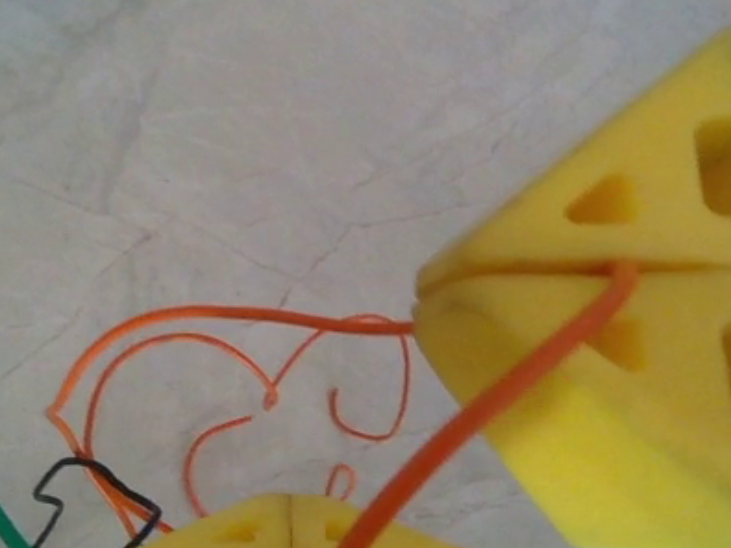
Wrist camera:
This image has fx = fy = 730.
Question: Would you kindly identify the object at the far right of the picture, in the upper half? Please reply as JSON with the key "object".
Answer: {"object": "yellow gripper finger with cut-out holes"}

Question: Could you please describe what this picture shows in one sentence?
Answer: Yellow gripper fingers are seen close up over a pale, marbled surface, with thin orange strands, a bent black loop and a bit of something green at the lower left.

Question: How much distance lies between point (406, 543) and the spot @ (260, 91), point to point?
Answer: 0.237 m

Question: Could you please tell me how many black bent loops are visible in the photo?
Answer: One black loop

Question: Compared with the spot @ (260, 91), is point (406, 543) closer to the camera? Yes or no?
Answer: yes

